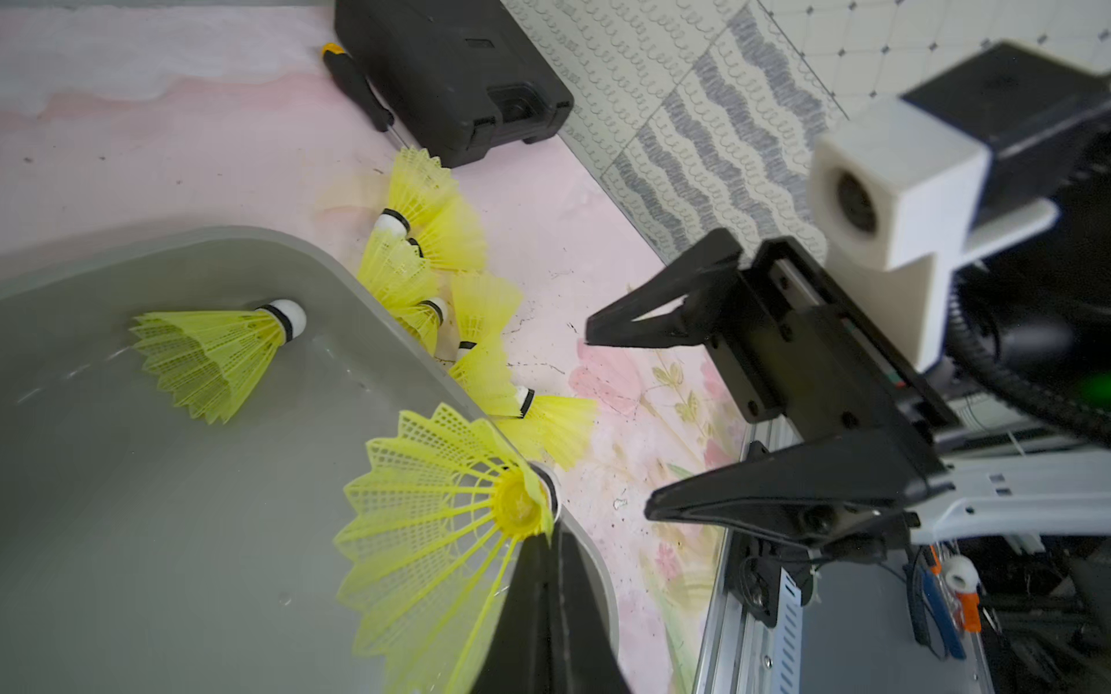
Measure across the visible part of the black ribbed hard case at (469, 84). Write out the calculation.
True size ≈ 27.2 cm
Endpoints: (335, 84), (563, 84)
Size in the image = 563 - 335 = 228 px
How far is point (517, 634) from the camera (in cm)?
6.6
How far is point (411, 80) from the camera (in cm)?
37.8
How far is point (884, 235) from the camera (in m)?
0.099
